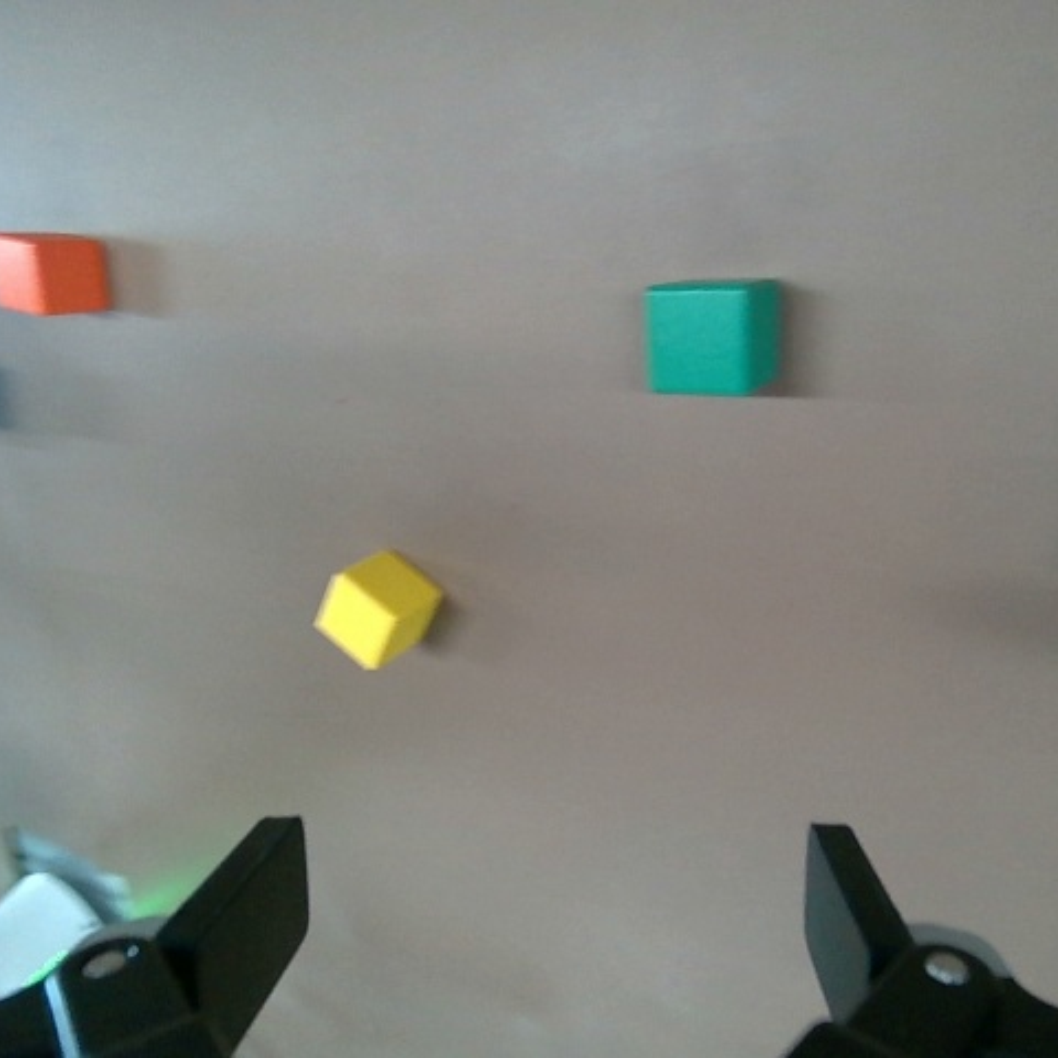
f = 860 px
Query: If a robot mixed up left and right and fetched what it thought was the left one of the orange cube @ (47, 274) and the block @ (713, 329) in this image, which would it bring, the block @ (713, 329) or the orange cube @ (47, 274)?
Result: the block
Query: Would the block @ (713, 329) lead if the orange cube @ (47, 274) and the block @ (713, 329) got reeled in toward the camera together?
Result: yes
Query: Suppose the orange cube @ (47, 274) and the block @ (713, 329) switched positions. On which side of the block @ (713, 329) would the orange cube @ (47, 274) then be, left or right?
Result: right
